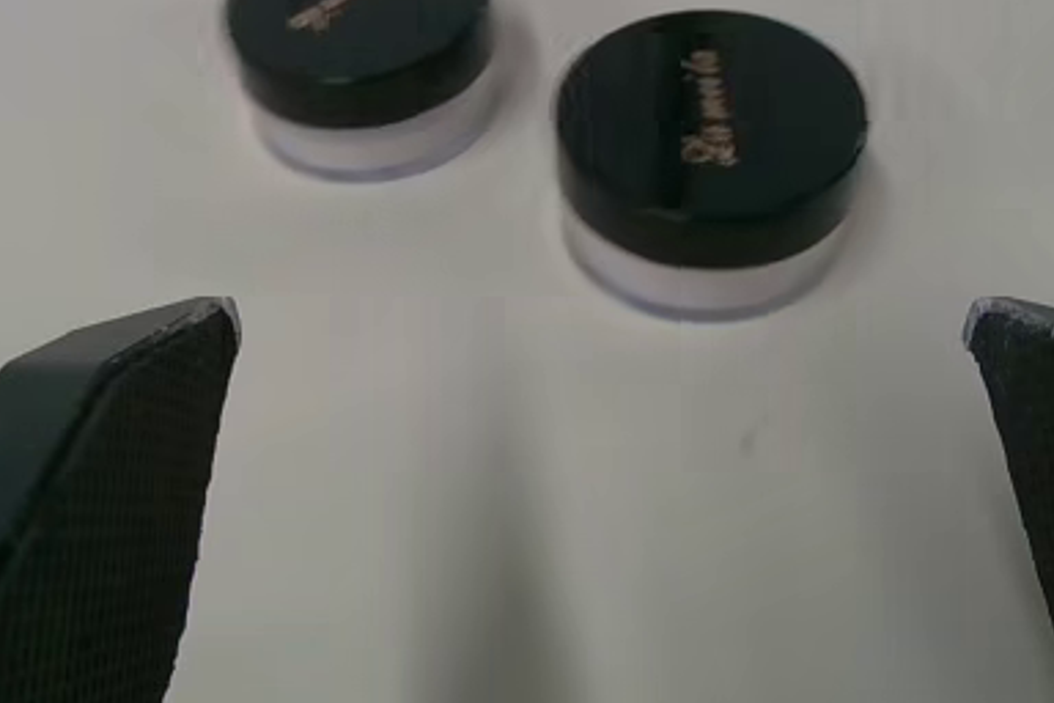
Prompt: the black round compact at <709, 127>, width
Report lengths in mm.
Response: approximately 46 millimeters

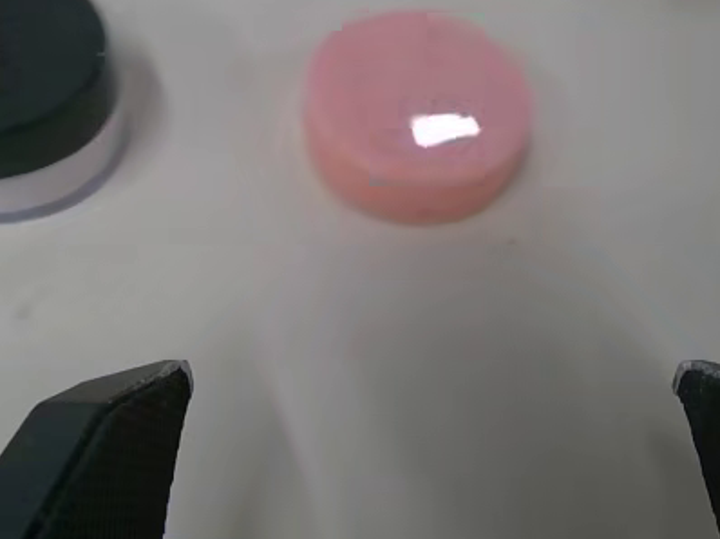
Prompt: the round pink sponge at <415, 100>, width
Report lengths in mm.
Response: approximately 57 millimeters

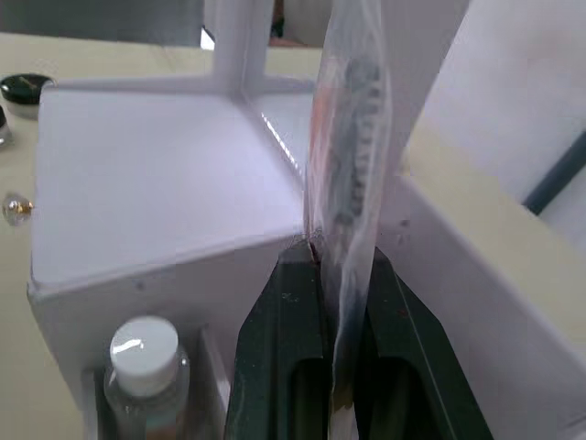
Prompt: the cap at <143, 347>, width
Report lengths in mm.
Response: approximately 23 millimeters

